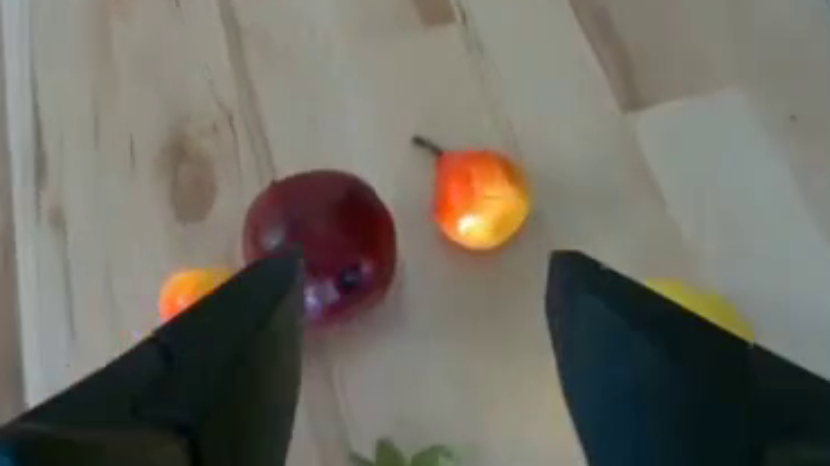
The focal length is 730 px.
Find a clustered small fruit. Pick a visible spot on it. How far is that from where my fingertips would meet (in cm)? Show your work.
Where the fingertips would meet: pixel (430, 292), depth ≈ 11.0 cm
Clustered small fruit: pixel (320, 237), depth ≈ 20.6 cm
Ahead = object depth − fingertip depth = 20.6 − 11.0 = 9.6 cm
Right of the fingertips ≈ -2.2 cm
Down from the fingertips ≈ 0.1 cm
Total distance = √(ahead² + right² + down²) = √(9.6² + (-2.2)² + 0.1²) = 9.8 cm
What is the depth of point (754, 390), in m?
0.064
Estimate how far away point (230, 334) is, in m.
0.076
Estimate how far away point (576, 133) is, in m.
0.260
